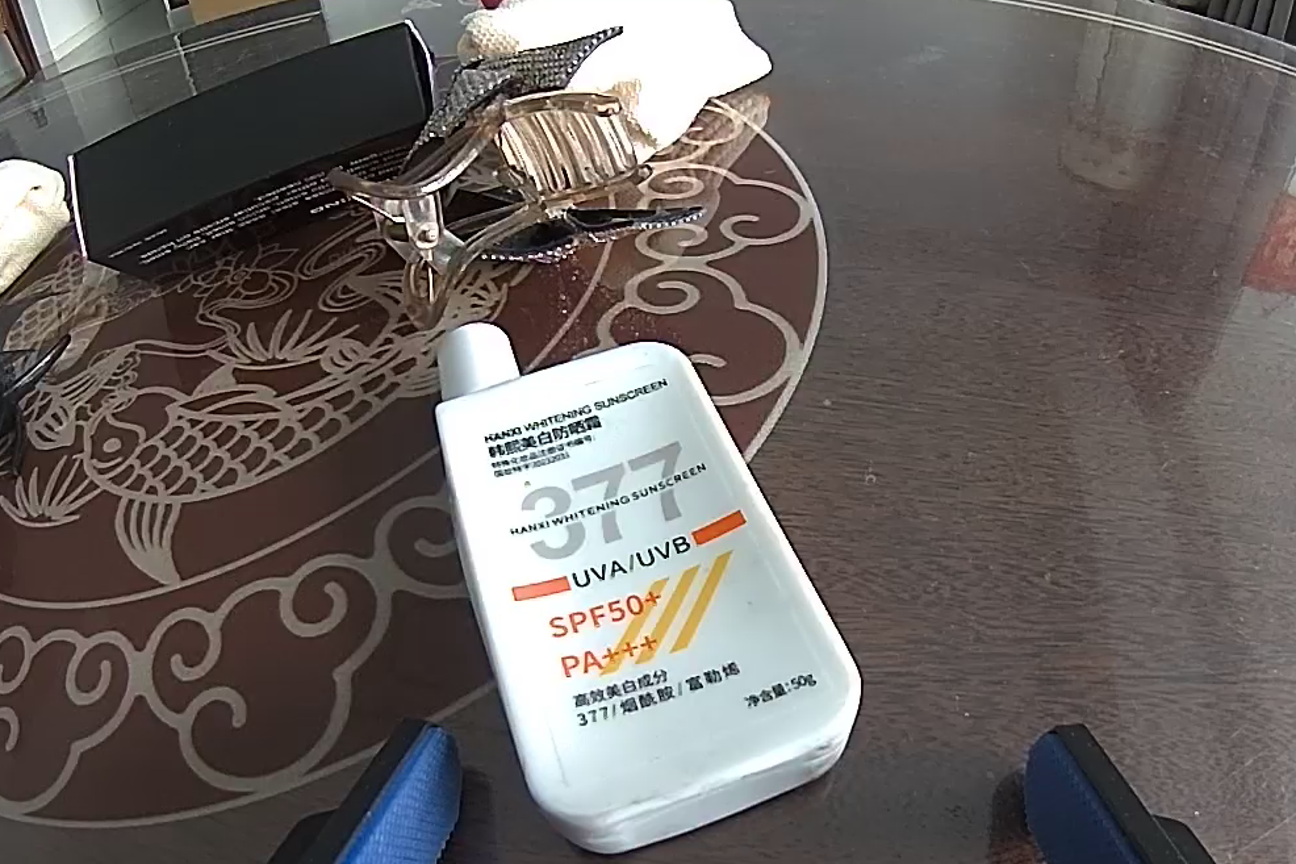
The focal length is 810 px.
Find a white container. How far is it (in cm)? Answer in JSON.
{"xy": [678, 677], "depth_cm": 11.2}
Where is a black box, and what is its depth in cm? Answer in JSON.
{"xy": [226, 167], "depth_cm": 16.0}
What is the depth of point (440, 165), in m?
0.170
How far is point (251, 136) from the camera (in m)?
0.161
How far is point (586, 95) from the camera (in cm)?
15.3
